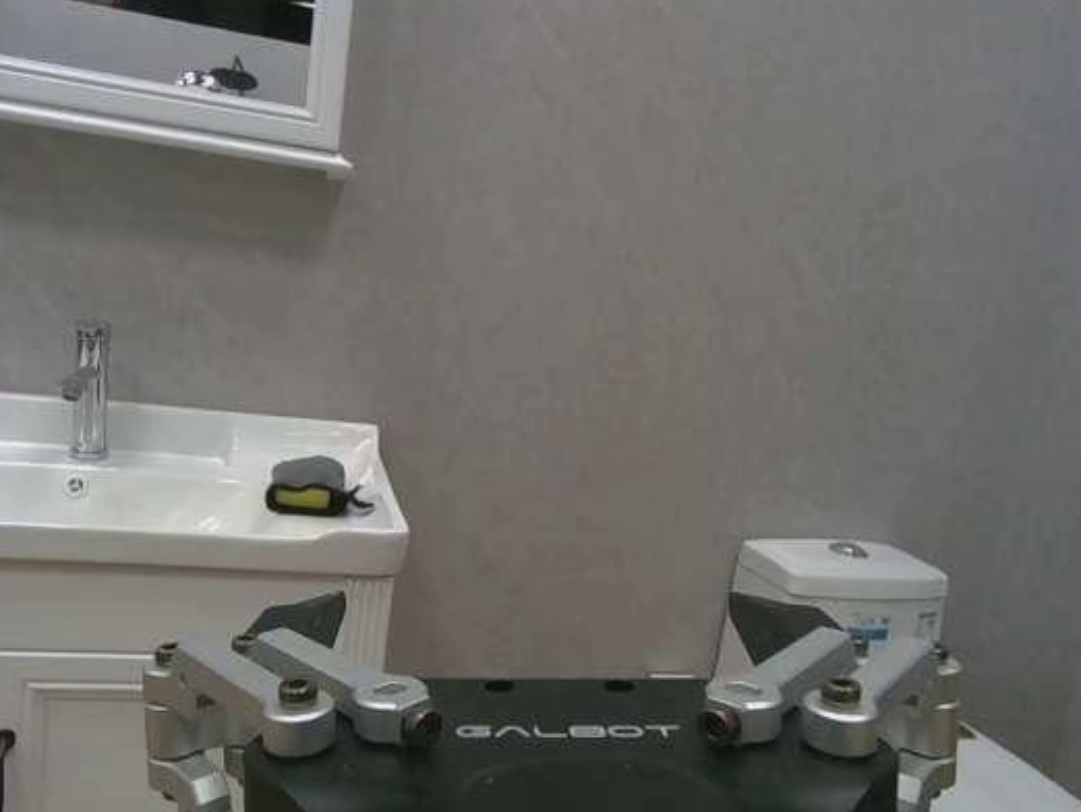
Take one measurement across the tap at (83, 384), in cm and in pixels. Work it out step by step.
True size: about 19.4 cm
Endpoints: (82, 460), (85, 322)
Size in pixels = sqrt((85 - 82)^2 + (460 - 322)^2) = 138 px
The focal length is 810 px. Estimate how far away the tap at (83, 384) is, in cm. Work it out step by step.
Distance = focal length * true size / size in pixels = 810 * 19.4 / 138 = 113.9 cm
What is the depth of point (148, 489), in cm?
110.2
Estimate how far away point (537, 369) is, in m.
1.343
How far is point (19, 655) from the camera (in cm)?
78.2
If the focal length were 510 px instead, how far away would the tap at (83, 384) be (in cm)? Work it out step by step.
Distance = focal length * true size / size in pixels = 510 * 19.4 / 138 = 71.7 cm
